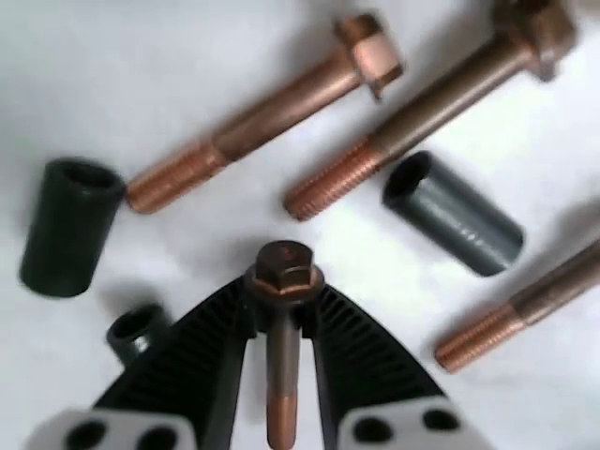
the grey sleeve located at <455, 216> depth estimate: 10.6cm.
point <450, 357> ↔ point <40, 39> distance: 14.6cm.
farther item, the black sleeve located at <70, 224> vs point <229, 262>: Point <229, 262>.
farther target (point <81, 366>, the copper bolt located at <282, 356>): Point <81, 366>.
